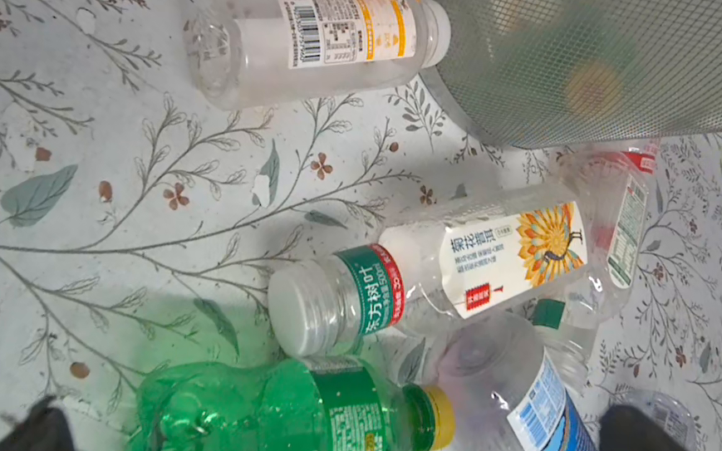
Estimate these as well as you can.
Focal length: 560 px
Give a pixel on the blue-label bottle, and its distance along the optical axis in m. (550, 428), 0.33 m
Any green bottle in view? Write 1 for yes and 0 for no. 1
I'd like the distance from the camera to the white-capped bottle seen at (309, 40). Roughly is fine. The white-capped bottle seen at (309, 40) sits about 0.25 m away.
